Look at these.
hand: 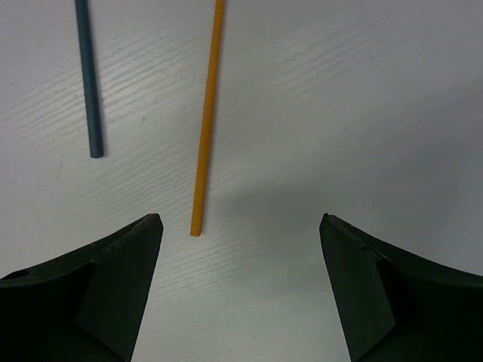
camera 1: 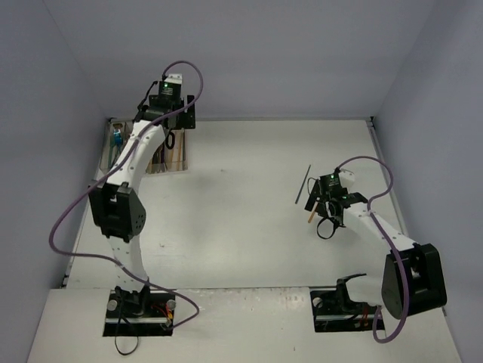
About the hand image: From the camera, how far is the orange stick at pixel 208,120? 18.3 cm.
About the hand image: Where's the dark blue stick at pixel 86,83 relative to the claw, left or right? Left.
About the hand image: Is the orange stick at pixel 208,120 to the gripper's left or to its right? Left.
